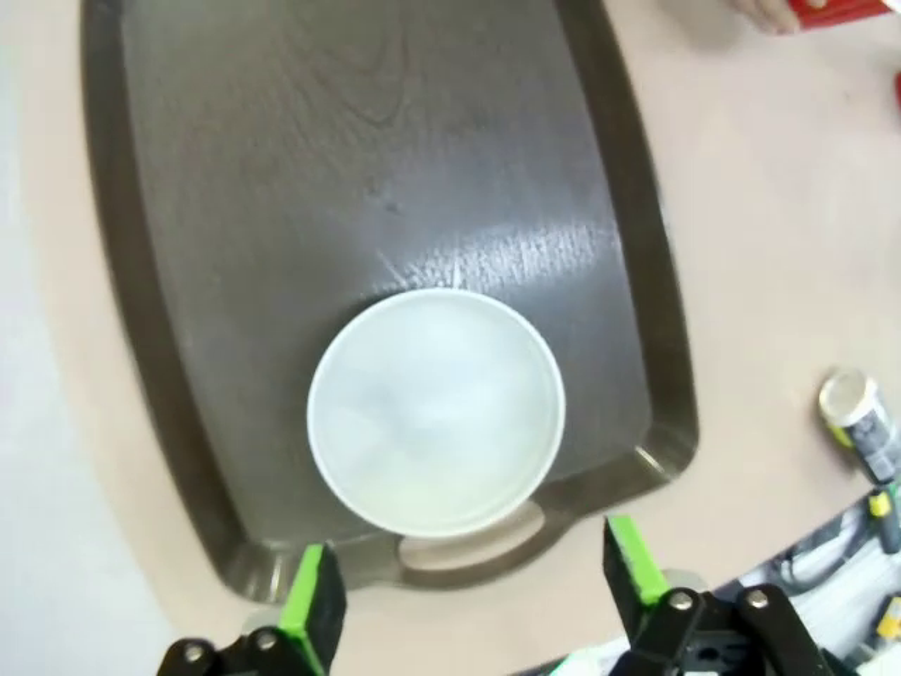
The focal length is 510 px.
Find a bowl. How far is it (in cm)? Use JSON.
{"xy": [438, 411], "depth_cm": 26.3}
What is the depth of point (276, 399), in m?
0.258
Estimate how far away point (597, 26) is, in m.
0.239
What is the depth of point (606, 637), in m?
0.316
